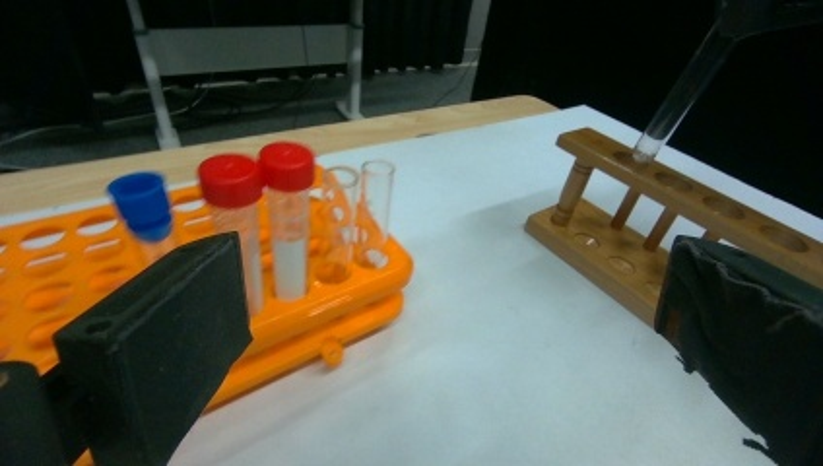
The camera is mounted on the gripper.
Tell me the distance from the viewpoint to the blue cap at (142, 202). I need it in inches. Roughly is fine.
5 inches from the camera.

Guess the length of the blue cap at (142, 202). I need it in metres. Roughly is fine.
I make the blue cap at (142, 202) about 0.02 metres.

